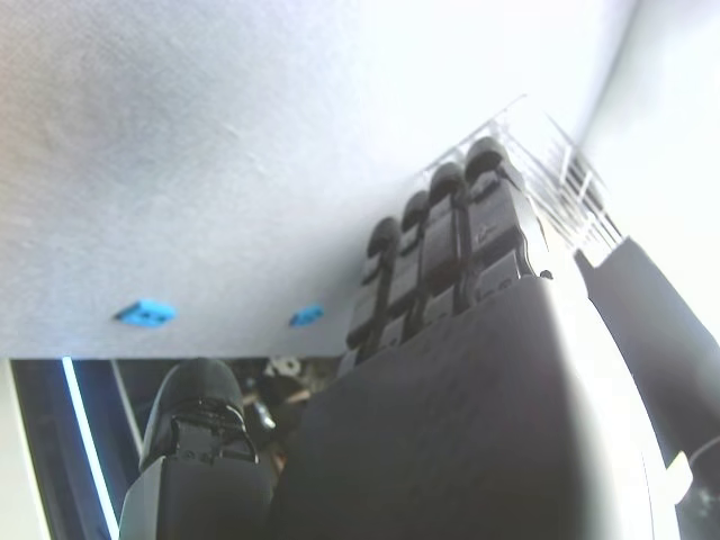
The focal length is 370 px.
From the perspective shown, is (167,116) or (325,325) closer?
(167,116)

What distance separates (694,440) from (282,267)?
2.122ft

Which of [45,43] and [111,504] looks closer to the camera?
[45,43]

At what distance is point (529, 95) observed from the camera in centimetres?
36.1

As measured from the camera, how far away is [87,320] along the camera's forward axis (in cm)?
31.4

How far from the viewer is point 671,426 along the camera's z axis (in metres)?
0.574

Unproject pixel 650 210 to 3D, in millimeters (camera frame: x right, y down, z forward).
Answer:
(376, -108, 520)

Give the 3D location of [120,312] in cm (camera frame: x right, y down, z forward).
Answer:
(-23.6, 2.2, 32.9)

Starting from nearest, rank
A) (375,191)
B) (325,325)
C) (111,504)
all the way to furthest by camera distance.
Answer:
1. (375,191)
2. (111,504)
3. (325,325)

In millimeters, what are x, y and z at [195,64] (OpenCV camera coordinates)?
(-93, -109, 180)

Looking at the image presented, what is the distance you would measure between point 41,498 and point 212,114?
1.754 feet

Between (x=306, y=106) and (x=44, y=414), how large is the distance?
1.877ft

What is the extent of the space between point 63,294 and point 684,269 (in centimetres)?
73.0

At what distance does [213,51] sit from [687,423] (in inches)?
29.21

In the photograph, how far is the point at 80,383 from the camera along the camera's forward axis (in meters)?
0.565

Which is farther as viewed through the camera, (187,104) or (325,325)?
(325,325)

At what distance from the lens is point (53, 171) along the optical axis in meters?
0.189

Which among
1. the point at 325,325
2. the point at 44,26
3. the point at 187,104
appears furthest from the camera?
the point at 325,325

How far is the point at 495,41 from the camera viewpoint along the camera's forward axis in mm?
274

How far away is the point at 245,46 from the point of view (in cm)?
18.5

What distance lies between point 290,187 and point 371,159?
0.074 metres

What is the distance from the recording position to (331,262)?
45.7cm

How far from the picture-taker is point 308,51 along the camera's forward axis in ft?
0.672
